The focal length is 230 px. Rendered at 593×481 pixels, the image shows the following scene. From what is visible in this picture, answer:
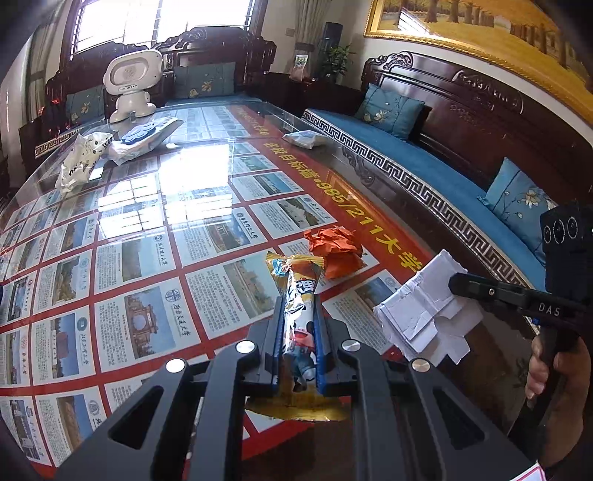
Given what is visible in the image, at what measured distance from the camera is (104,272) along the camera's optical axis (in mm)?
175

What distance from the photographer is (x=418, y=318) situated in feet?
0.507

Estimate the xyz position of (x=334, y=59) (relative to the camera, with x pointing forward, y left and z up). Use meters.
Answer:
(1.456, -0.322, 1.635)

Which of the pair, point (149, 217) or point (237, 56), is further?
point (237, 56)

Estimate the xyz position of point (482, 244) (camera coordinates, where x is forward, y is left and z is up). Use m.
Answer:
(0.574, -0.614, 0.009)

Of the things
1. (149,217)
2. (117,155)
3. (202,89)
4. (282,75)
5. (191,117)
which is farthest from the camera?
(202,89)

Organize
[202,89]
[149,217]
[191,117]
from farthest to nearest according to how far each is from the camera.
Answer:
[202,89]
[191,117]
[149,217]

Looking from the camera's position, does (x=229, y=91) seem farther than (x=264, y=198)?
Yes

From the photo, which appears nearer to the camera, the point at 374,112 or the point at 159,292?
the point at 159,292

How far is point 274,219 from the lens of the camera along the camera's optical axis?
28.5cm

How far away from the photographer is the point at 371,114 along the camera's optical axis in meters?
1.369

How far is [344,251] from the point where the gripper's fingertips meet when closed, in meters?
0.093

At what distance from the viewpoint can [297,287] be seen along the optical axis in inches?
4.55

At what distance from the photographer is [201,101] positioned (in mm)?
1276

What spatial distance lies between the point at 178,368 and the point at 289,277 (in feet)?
0.255

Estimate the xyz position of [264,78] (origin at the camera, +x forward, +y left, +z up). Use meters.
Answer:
(1.266, 0.233, 1.179)

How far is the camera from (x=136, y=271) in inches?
7.38

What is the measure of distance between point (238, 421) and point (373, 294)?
0.199m

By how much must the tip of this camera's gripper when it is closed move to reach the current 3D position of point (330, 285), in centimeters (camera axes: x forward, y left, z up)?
(9.3, -3.3, -0.3)

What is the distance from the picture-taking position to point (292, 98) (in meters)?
1.393

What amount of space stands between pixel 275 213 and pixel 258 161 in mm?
171

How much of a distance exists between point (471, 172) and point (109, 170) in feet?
5.082

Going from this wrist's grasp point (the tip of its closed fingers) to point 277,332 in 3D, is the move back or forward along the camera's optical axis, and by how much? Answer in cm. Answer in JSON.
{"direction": "back", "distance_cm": 4.1}

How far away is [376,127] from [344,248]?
1.504 m

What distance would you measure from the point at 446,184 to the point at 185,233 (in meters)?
1.012

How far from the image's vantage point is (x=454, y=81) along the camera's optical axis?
2.843ft

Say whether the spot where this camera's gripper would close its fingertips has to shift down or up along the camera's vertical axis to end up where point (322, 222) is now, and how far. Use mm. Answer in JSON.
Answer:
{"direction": "up", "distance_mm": 67}
